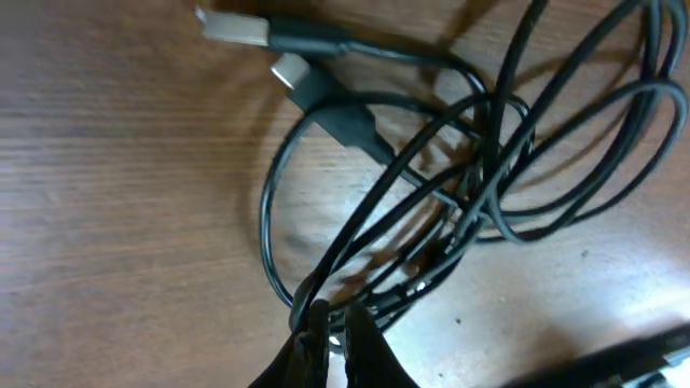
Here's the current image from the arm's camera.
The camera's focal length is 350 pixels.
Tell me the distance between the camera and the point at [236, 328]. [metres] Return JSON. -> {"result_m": 0.139}
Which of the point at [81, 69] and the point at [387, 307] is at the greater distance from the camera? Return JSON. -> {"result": "point at [387, 307]"}
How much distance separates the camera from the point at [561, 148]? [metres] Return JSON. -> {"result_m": 0.144}
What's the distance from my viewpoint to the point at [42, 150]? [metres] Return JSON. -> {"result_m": 0.081}
